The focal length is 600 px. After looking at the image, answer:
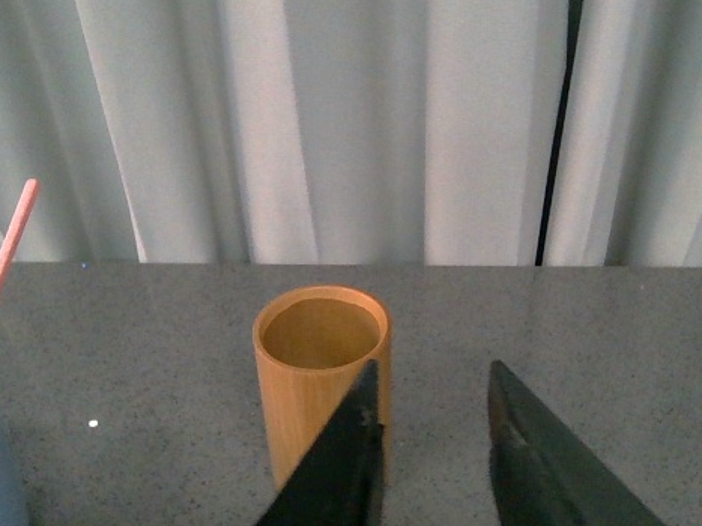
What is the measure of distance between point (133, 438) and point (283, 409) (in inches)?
6.97

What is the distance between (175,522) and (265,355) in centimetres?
14.8

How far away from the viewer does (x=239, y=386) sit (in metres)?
0.50

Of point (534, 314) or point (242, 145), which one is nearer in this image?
point (534, 314)

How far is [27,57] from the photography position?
1.957ft

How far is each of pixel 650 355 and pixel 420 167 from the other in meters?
0.28

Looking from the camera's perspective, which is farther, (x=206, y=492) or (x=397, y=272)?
(x=397, y=272)

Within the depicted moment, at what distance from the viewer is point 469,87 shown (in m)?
0.54

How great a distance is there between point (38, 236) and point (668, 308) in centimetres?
67.0

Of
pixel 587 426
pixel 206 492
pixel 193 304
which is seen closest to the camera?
pixel 206 492

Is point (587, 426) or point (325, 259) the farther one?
point (325, 259)

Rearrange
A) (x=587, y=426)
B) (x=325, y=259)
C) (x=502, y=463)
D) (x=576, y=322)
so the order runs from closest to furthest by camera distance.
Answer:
(x=502, y=463) → (x=587, y=426) → (x=576, y=322) → (x=325, y=259)

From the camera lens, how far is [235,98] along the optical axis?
0.58 m

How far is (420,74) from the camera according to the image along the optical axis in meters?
0.56

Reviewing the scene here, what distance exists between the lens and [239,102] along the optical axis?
577mm

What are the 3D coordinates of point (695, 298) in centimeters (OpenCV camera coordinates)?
(34.3, 3.5, 58.3)

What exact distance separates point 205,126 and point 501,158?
0.30 m

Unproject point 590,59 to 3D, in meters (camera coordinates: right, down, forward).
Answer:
(0.214, -0.182, 0.520)

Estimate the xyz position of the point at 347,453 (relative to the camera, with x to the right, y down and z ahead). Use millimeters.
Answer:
(0, 24, 77)

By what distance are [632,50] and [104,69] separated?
0.47m

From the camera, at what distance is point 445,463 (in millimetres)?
422

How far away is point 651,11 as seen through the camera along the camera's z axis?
1.674 ft

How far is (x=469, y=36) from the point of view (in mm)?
511
